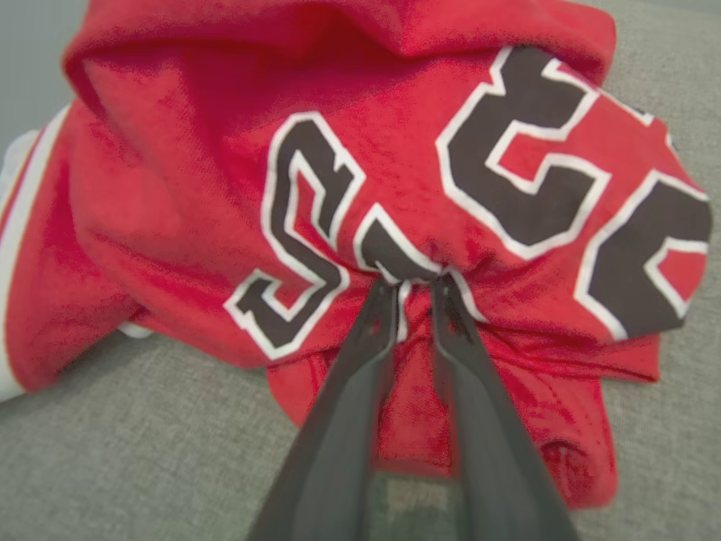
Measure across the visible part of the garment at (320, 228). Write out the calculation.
Real size ≈ 18.4 cm
Edges: (4, 196), (704, 267)
Size in the image = √((704 - 4)² + (267 - 196)²) = 704 px
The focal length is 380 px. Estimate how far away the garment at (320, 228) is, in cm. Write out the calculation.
Distance = focal length × real size / size in the image = 380 × 18.4 / 704 = 9.9 cm
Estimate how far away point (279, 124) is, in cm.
9.3
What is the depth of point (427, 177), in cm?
9.0
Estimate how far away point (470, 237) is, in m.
0.086
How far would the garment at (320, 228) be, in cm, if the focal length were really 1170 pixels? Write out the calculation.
Distance = focal length × real size / size in the image = 1170 × 18.4 / 704 = 30.6 cm
